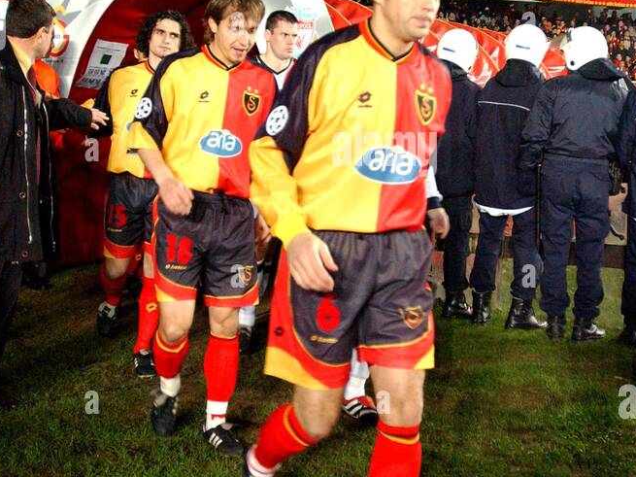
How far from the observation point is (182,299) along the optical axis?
13.8ft

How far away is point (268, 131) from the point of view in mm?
2942

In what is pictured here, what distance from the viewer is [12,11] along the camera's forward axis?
443 cm

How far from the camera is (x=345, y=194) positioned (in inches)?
113

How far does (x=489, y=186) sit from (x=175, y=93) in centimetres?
338

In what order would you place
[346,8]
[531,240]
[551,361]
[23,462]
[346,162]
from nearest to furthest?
[346,162] → [23,462] → [551,361] → [531,240] → [346,8]

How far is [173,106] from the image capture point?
4.21 m

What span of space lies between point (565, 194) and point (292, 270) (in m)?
4.08

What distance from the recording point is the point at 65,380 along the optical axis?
205 inches

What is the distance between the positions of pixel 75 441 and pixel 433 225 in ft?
7.23

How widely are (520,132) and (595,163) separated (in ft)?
2.35

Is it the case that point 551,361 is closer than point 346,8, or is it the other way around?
point 551,361

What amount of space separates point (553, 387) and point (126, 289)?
13.6ft

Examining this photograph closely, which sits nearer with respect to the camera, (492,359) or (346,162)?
(346,162)

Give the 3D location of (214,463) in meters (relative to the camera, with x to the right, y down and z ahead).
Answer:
(-0.48, 1.06, 4.02)

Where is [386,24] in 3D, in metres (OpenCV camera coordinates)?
(0.24, -0.74, 2.84)

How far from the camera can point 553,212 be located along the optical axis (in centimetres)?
631

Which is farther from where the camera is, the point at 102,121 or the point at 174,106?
the point at 102,121

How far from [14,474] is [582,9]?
29.3 meters

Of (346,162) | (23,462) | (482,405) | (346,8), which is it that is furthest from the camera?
(346,8)

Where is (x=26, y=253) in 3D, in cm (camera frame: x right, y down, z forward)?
(-153, 7, 453)

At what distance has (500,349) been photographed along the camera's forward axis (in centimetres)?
602

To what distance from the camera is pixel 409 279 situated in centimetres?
287
